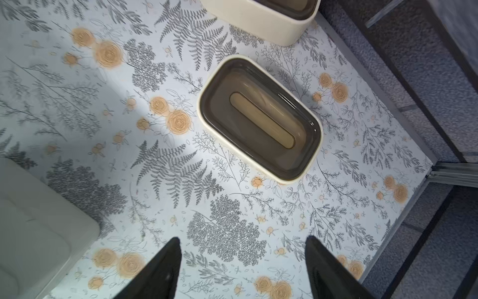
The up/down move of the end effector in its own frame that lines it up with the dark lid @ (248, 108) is 28 millimetres up.
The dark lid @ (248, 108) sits 255 millimetres from the camera.
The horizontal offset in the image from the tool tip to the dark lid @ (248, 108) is 8 millimetres to the right.
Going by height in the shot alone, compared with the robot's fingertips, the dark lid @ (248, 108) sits higher.
